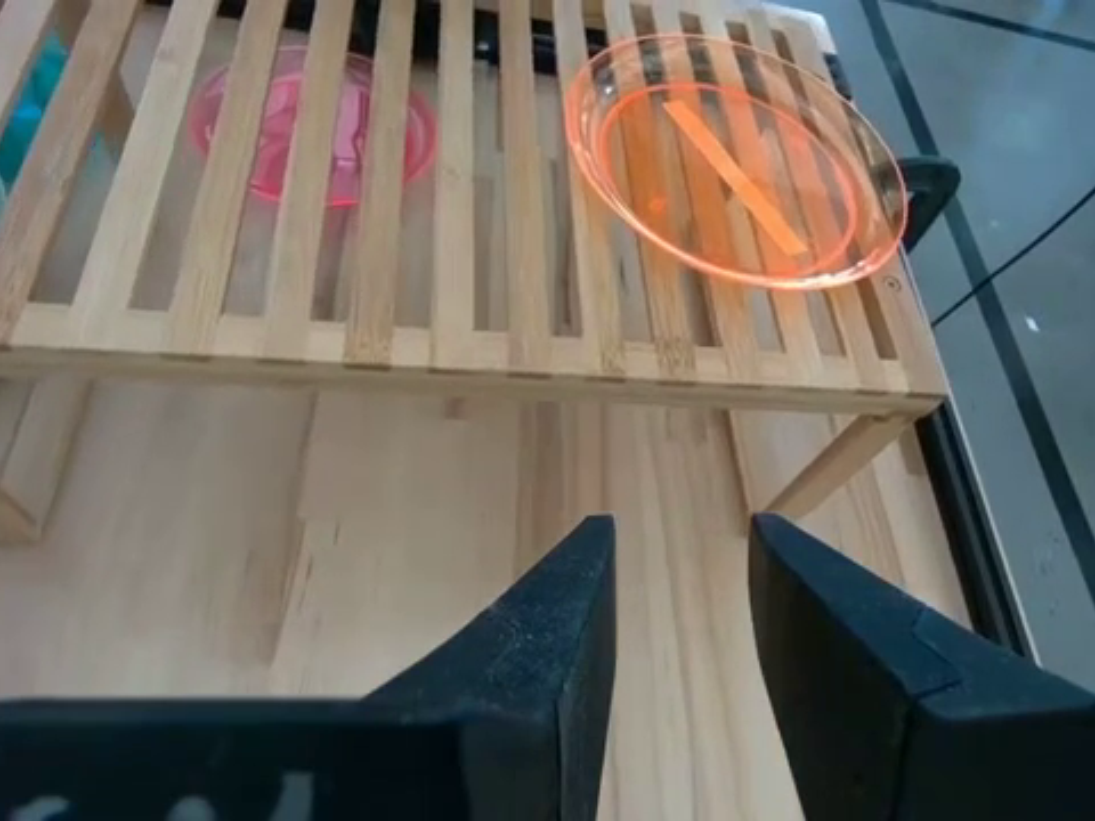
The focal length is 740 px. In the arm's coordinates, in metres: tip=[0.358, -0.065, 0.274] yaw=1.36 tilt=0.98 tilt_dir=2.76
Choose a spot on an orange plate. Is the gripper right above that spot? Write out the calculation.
Orange plate: at (737, 158)
Where the gripper would land: (494, 792)
Gap right in the image ~ 0.068 m
Gap up in the image ~ 0.235 m
Image right, in the arm's axes = (cos(yaw), sin(yaw)) = (cos(1.36), sin(1.36)) = (0.209, 0.978)
Image up, in the arm's axes = (-sin(yaw), cos(yaw)) = (-0.978, 0.209)
Move = gap right * image right + gap up * image up = 0.068 * (0.209, 0.978) + 0.235 * (-0.978, 0.209) = (-0.216, 0.116) m
New position = tip + move = (0.358, -0.065) + (-0.216, 0.116) = (0.142, 0.051) m
Length of the move = sqrt((-0.216)**2 + 0.116**2) = 0.245 m
Lined up (within 0.02 m)? 0.245 >= 0.02, so no
